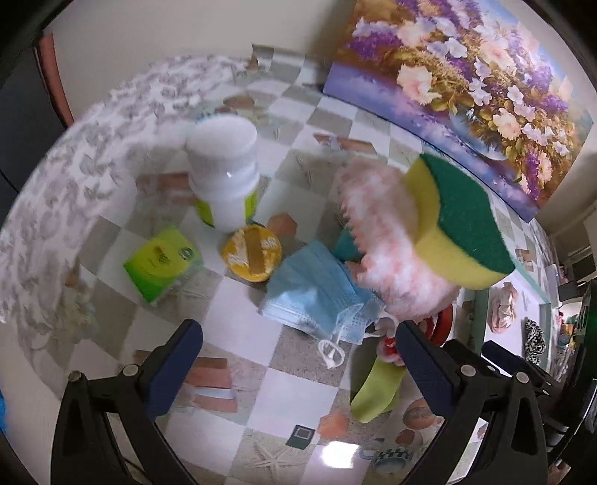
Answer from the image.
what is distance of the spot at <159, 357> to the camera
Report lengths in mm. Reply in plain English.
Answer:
The range from the camera to the spot at <159, 357> is 71 millimeters.
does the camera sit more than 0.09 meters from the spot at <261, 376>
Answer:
Yep
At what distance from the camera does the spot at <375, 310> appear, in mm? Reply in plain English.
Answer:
The spot at <375, 310> sits 146 millimeters from the camera.
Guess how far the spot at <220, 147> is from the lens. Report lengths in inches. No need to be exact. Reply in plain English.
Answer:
Relative to the camera, the spot at <220, 147> sits at a depth of 5 inches.
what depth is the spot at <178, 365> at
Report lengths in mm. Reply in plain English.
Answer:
The depth of the spot at <178, 365> is 78 millimeters.
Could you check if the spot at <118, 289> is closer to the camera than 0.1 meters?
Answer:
Nope
